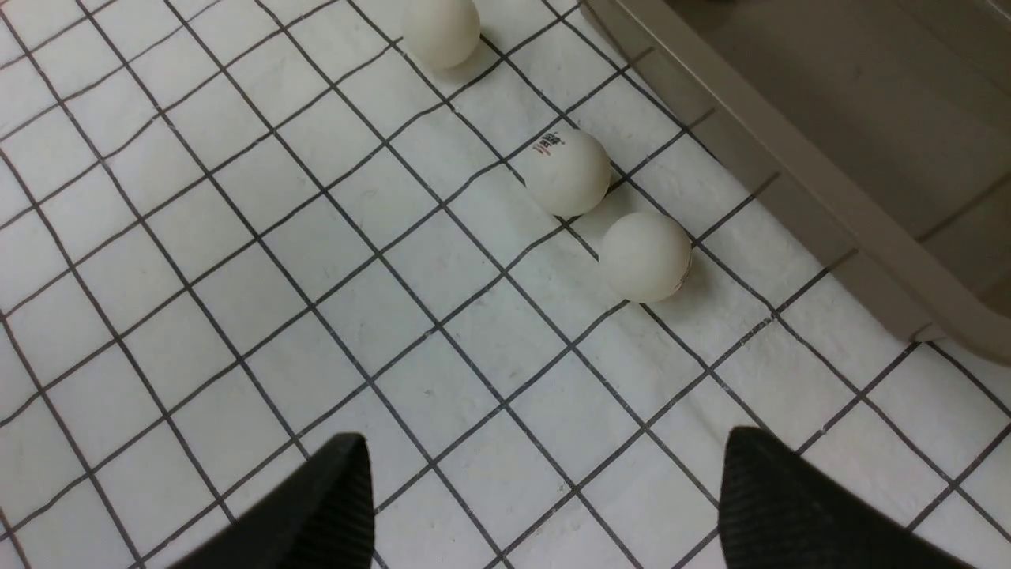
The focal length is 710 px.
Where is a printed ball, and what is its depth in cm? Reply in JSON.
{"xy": [566, 175], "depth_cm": 31.5}
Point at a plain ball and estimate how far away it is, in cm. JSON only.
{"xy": [648, 243], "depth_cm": 30.0}
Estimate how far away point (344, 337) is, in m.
0.331
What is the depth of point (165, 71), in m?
0.395
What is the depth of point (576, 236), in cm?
34.1
